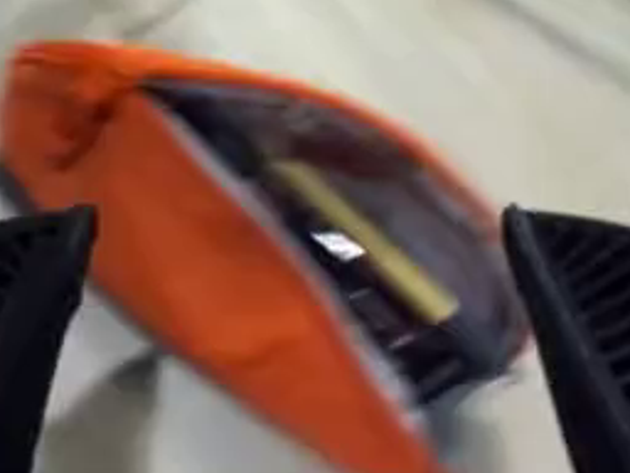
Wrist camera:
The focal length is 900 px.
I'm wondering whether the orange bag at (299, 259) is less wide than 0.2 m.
yes
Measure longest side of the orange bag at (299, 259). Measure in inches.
8.6 in
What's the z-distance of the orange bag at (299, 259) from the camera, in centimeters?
31.1 cm
